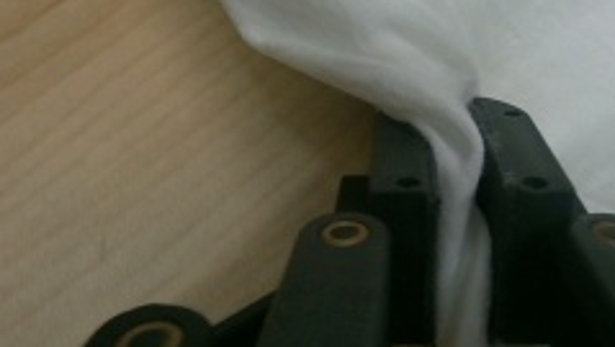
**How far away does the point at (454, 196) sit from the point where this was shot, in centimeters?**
9.0

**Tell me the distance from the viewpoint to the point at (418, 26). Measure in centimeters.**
10.5

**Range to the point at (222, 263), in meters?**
0.112

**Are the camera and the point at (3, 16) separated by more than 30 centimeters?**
No

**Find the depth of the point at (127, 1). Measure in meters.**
0.131

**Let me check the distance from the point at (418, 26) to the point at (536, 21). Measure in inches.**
1.3

